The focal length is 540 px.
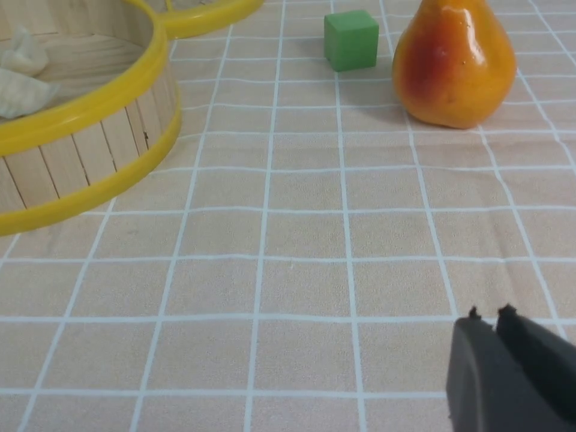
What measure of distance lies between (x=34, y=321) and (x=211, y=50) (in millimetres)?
303

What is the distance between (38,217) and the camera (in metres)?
0.320

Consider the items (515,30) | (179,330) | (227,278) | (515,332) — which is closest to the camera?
(515,332)

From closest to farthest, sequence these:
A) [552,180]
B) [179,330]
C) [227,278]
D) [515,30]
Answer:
[179,330] → [227,278] → [552,180] → [515,30]

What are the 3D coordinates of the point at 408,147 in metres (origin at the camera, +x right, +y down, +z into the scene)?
(0.082, -0.046, 0.372)

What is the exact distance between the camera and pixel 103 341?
0.262m

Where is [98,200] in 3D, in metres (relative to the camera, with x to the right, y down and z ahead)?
(-0.117, -0.010, 0.336)

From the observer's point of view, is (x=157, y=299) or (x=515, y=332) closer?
(x=515, y=332)

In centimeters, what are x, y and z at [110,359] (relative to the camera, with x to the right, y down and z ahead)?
(-8.4, 6.8, 25.5)

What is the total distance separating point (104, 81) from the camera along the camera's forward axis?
39.8 cm

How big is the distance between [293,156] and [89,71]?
0.573 feet

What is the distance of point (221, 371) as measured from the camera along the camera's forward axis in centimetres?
24.8

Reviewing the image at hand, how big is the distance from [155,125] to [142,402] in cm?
18.5

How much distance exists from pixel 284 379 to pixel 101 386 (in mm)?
83

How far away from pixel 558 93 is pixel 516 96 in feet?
0.105

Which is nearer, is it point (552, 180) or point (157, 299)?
point (157, 299)

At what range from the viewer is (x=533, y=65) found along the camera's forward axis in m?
0.450

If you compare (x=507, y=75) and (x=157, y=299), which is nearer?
(x=157, y=299)

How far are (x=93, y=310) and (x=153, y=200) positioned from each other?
8.7cm

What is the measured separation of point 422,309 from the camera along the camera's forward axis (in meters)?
0.270

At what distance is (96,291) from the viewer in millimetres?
286

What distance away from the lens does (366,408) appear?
9.15 inches

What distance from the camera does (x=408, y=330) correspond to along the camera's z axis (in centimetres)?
26.2
